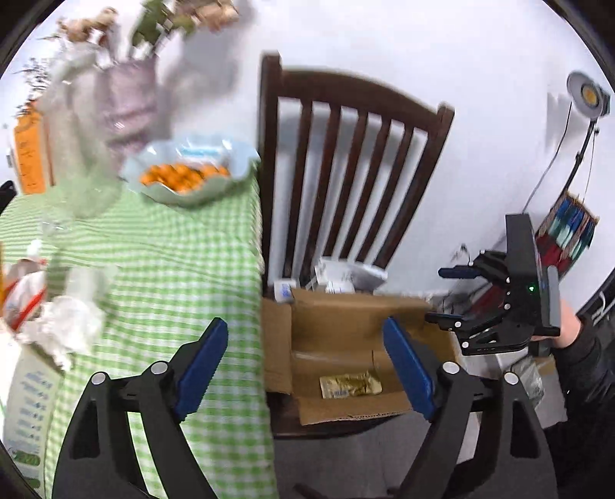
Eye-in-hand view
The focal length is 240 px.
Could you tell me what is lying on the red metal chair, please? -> The chair is dark brown wood; a cardboard box.
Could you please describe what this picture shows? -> A gripper's two dark fingers with blue pads reach over a table with a checked cloth and a wooden chair holding an open cardboard box, while another gripper is held at the right.
Range to the box at [346, 330]? Answer in cm. Leave out the unit. -> 45.4
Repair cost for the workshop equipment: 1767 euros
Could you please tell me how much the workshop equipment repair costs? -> The repair costs 1767 euros.
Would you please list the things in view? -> Table, checked cloth, bowl of orange items, vase, crumpled tissue, chair, cardboard box, wrapper, lamp, grippers.
